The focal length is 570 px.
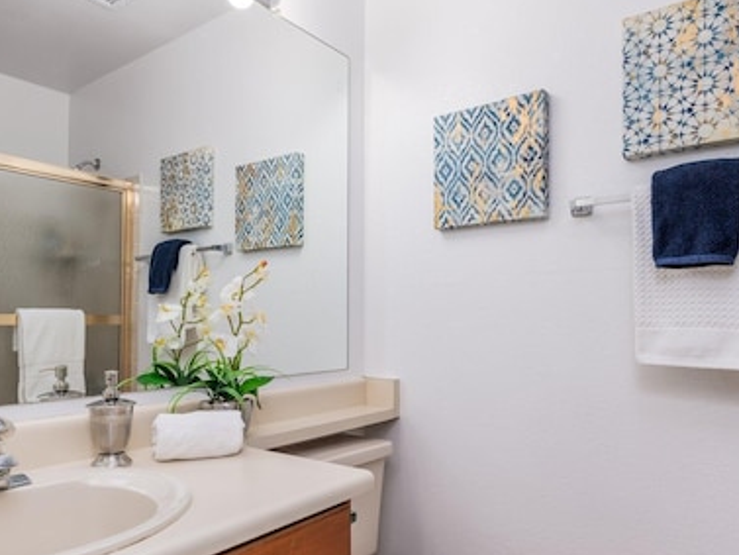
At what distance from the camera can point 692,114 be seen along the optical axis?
4.35 ft

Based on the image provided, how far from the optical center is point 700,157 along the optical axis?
134cm

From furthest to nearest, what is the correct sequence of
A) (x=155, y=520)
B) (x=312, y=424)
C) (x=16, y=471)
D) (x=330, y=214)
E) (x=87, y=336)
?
(x=330, y=214)
(x=312, y=424)
(x=87, y=336)
(x=16, y=471)
(x=155, y=520)

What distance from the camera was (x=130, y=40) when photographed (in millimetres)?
1430

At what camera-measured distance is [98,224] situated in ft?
4.32

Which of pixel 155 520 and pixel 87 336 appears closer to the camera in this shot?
pixel 155 520

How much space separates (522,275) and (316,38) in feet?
3.27

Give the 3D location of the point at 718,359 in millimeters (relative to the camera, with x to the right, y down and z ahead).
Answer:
(773, 185, 1235)

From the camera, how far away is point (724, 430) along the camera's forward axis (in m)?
1.28

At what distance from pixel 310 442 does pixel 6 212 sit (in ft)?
3.13

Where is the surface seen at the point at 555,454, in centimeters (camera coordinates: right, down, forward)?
(51, 48, 151)

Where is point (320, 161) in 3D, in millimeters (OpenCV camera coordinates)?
(-156, -367, 1876)

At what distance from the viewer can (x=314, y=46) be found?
1.87 m

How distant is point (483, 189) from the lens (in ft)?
5.45

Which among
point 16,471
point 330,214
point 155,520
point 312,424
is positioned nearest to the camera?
point 155,520

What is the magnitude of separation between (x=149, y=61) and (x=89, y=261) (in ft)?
1.73

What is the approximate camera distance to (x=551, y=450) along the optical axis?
4.97 ft

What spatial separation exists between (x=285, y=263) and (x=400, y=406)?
0.59 m

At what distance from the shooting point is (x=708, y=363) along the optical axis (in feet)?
4.09

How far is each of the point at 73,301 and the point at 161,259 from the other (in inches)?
9.2

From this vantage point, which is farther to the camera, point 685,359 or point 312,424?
point 312,424

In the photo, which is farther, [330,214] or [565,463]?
[330,214]

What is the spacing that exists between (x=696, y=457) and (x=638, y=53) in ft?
3.23
